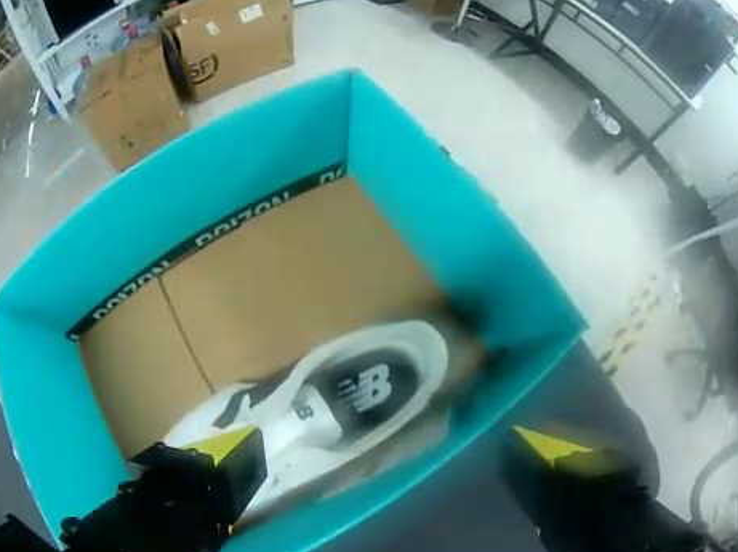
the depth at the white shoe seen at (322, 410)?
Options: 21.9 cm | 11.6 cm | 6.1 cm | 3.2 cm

21.9 cm

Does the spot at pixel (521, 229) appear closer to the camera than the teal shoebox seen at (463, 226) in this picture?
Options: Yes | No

No

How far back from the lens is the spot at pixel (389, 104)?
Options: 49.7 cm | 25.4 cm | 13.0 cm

25.4 cm

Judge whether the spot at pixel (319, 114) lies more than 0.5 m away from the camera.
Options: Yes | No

No

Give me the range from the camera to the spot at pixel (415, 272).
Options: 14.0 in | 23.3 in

14.0 in

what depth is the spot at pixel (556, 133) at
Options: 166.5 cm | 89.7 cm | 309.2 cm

166.5 cm

